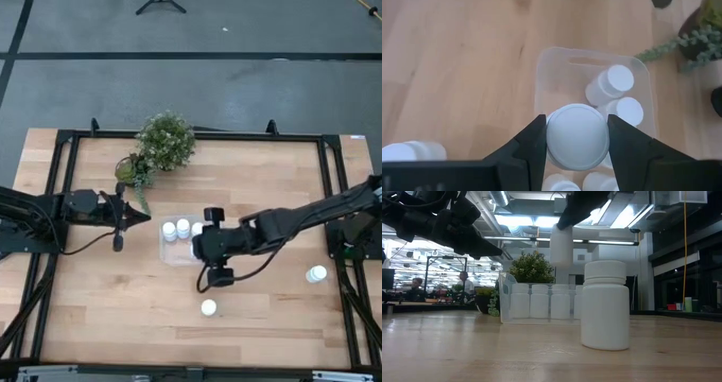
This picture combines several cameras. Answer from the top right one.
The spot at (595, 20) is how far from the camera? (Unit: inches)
Its depth is about 13.0 in.
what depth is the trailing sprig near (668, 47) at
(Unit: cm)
32.1 cm from the camera.
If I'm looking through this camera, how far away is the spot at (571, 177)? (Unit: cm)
25.0 cm, roughly.
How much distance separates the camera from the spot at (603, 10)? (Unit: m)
Maybe 0.339 m.
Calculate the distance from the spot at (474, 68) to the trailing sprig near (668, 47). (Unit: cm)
Close to 32.8 cm.
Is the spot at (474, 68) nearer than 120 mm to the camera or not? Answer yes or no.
No.
